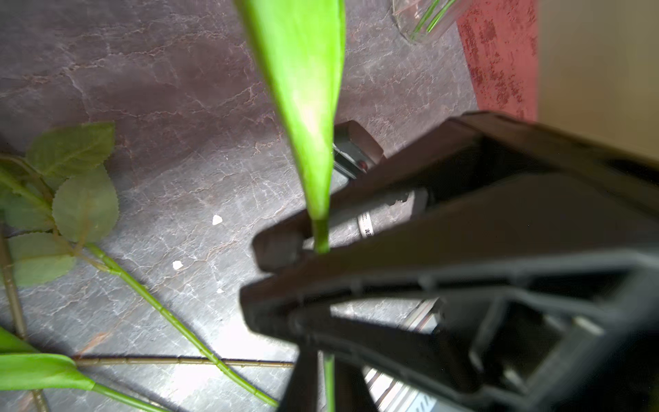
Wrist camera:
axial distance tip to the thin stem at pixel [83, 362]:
4.0 cm.
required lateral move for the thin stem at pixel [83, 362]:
Left.
